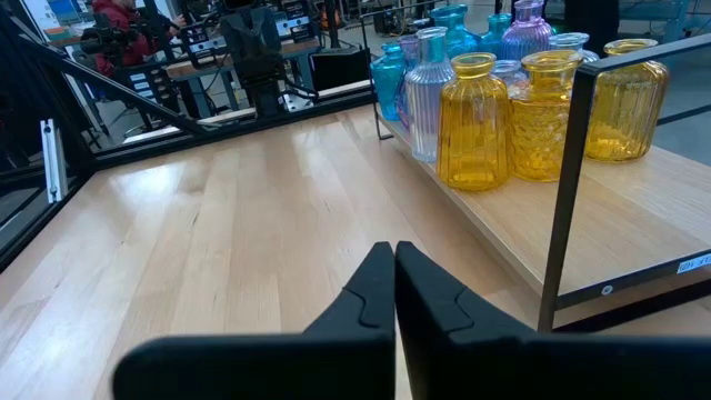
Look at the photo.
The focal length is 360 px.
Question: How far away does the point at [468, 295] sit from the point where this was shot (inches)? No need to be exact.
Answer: It's roughly 3 inches from the lens.

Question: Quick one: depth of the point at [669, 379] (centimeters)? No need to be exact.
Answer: It's roughly 3 centimeters from the lens.

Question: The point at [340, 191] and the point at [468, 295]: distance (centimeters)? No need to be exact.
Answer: About 39 centimeters apart.

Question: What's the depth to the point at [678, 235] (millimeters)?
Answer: It's roughly 239 millimeters from the lens.

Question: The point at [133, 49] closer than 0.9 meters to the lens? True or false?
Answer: False.

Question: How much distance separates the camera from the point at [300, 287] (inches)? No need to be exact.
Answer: Approximately 13 inches.

